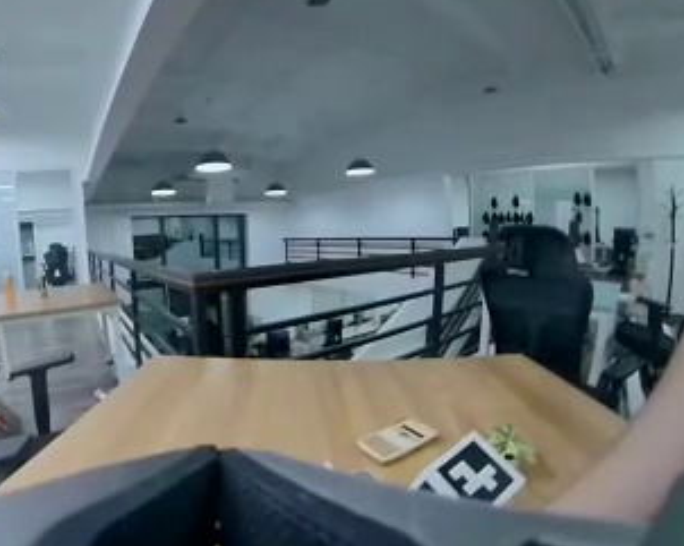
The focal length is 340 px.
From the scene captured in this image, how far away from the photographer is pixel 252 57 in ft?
12.738

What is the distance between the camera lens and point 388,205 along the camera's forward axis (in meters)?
6.676

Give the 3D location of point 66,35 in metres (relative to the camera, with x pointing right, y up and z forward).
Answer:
(-2.770, 2.742, 2.472)

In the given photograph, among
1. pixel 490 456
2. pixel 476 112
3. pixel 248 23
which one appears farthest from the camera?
pixel 476 112

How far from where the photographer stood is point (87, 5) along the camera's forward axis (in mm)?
2206

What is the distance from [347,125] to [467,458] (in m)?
6.974

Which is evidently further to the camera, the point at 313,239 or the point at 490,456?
the point at 313,239

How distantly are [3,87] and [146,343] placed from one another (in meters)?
4.391

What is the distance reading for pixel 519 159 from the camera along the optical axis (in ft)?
19.111

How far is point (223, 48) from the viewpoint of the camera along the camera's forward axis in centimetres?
351.7

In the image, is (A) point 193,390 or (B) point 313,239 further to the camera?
(B) point 313,239

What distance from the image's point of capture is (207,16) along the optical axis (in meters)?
2.885

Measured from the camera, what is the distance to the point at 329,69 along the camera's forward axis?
4497mm

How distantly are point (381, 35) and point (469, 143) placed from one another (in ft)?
9.290

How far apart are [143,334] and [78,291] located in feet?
2.305

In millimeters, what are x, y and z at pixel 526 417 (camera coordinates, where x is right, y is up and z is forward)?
(417, -304, 727)

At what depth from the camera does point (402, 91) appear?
18.101ft

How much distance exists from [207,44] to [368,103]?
3.178 m

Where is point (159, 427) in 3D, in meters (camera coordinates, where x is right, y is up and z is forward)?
(-0.353, -0.323, 0.588)

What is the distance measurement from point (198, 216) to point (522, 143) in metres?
5.952

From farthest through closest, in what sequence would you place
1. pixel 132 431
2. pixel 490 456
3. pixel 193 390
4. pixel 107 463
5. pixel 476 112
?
pixel 476 112 > pixel 193 390 > pixel 132 431 > pixel 107 463 > pixel 490 456

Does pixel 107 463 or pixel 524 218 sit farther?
pixel 524 218

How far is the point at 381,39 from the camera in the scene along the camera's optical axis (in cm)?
391.9
